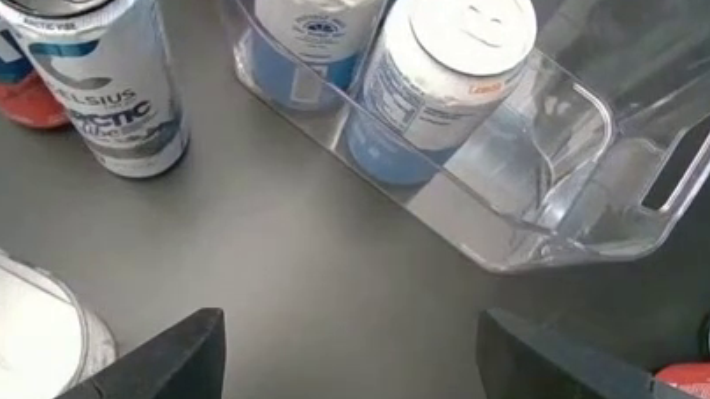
### Please estimate how far the point at <357, 292> lies from the point at <559, 345>.
A: 0.25 m B: 0.14 m
A

### Report the depth value at the point at <136, 129>.
A: 0.27 m B: 0.15 m
A

### the depth at the point at <440, 229>?
A: 0.21 m B: 0.34 m C: 0.55 m D: 0.89 m
B

